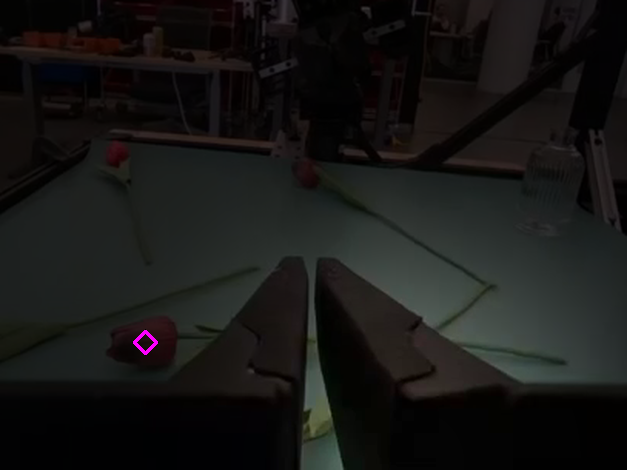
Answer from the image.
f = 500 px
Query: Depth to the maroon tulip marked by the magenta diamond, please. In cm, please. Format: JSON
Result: {"estimate_cm": 33}
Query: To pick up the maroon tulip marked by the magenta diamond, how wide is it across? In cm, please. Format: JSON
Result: {"estimate_cm": 4}
